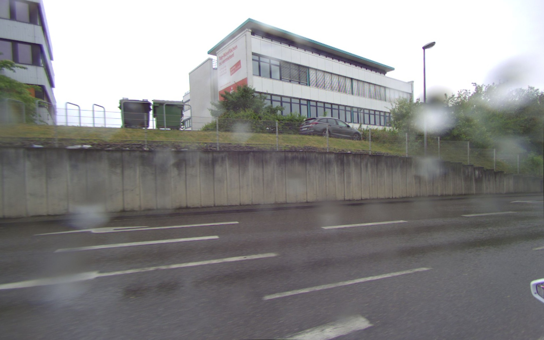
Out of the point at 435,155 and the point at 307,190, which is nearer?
the point at 307,190

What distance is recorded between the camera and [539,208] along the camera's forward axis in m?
11.3

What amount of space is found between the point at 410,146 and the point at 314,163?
8.19 meters

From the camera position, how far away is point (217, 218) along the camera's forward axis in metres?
10.5

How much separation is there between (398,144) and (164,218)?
47.6 feet

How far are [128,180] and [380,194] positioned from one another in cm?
1123

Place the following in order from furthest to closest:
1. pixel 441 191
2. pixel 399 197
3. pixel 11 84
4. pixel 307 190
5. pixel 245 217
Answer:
pixel 11 84 > pixel 441 191 > pixel 399 197 > pixel 307 190 > pixel 245 217

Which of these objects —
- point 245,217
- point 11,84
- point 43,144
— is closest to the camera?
point 43,144

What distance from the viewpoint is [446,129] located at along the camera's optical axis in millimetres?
19768

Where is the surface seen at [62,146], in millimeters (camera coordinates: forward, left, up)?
(8540, 6472, 763)

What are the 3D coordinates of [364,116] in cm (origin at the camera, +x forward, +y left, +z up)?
(3857, -1247, 736)

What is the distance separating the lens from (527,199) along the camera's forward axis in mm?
14202

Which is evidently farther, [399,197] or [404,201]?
[399,197]

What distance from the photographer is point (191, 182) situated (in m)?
10.1

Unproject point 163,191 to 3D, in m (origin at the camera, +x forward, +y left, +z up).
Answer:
(9.67, 3.85, -0.66)

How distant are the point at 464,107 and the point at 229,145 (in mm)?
20065

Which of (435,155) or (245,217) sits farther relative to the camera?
(435,155)

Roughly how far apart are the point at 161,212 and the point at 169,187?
103 cm

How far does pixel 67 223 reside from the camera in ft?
27.5

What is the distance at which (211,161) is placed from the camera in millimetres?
10413

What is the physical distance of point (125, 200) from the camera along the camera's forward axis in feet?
30.3

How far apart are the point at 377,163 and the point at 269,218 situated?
6323mm

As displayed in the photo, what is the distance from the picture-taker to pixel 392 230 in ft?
46.7
